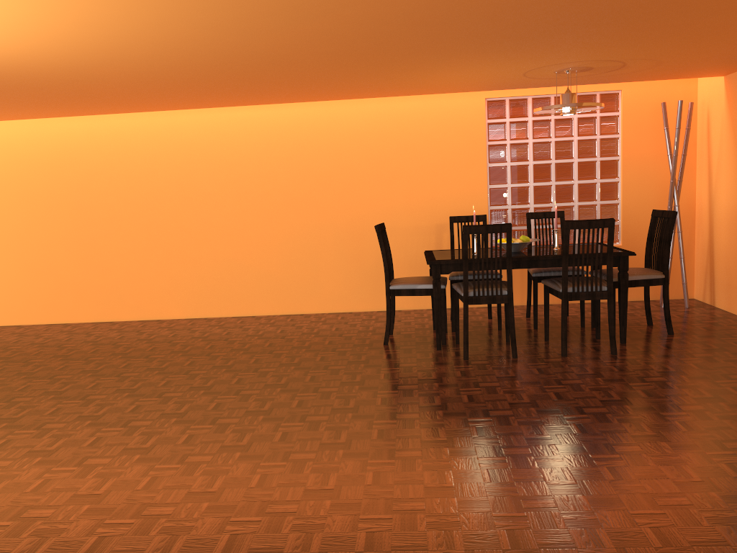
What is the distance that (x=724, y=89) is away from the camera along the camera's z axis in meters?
4.64

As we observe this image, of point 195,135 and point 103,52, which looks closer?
point 103,52

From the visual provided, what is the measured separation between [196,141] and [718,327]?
420cm

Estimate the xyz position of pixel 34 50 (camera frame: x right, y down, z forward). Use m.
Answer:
(-1.47, -0.99, 2.80)

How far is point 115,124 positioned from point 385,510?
445 centimetres

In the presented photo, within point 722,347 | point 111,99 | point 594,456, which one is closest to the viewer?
point 594,456

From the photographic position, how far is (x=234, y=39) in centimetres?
279

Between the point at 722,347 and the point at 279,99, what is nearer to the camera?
the point at 722,347

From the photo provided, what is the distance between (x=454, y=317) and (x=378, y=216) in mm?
1263

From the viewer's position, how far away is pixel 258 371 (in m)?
3.78

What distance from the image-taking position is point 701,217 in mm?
5099

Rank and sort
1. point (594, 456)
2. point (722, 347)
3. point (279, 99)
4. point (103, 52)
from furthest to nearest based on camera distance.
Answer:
1. point (279, 99)
2. point (722, 347)
3. point (103, 52)
4. point (594, 456)

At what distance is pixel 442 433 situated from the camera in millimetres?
2693

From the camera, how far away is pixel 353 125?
17.3 ft

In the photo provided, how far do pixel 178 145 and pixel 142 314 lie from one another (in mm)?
1496

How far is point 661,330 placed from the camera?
4276mm

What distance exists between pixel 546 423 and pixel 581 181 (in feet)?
9.92

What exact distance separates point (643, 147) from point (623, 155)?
6.5 inches

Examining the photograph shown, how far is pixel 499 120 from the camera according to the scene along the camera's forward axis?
5210mm

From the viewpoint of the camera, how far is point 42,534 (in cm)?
203

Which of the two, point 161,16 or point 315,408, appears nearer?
point 161,16

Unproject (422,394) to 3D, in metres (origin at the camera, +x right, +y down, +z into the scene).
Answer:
(0.27, 0.59, 3.20)

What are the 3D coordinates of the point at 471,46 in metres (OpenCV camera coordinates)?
(0.51, -1.15, 3.19)
